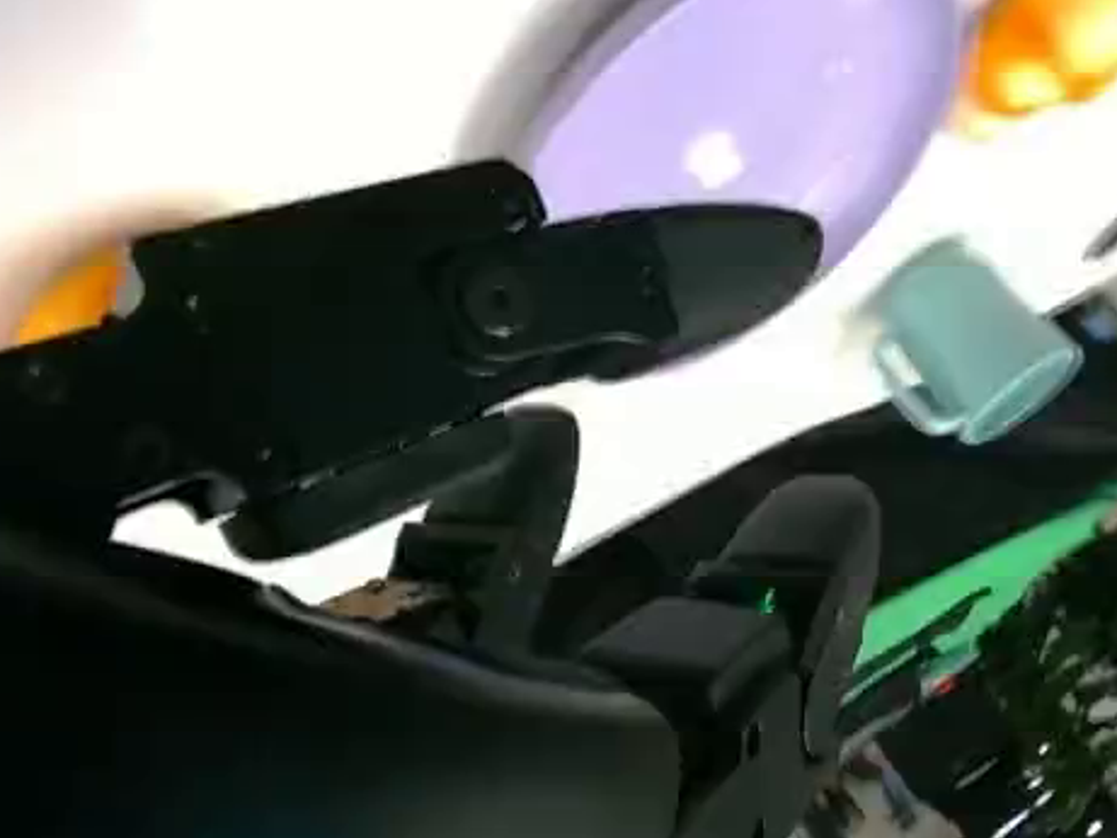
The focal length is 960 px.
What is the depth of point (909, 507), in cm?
103.6
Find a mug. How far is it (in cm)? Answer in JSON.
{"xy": [970, 364], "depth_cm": 51.6}
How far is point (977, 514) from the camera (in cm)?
104.4
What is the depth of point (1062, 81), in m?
0.39
